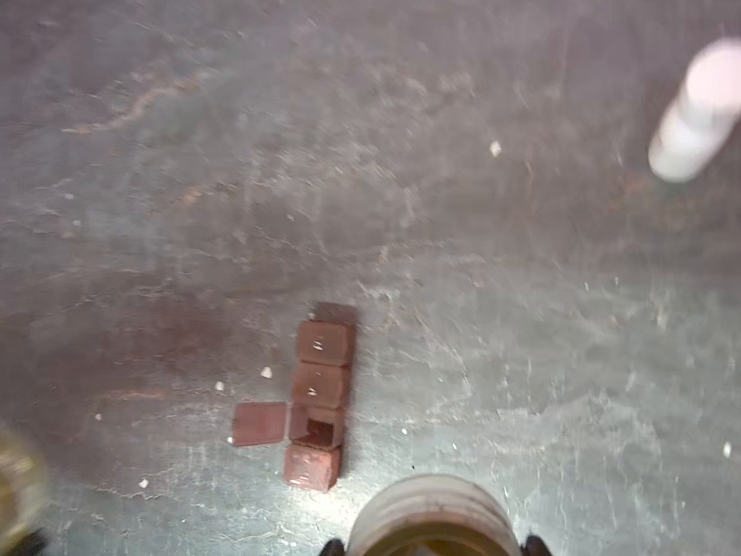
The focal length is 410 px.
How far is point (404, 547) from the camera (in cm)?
7.8
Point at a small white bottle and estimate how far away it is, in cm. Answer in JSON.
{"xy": [724, 82], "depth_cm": 18.6}
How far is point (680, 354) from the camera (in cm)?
25.1
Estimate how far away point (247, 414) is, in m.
0.28
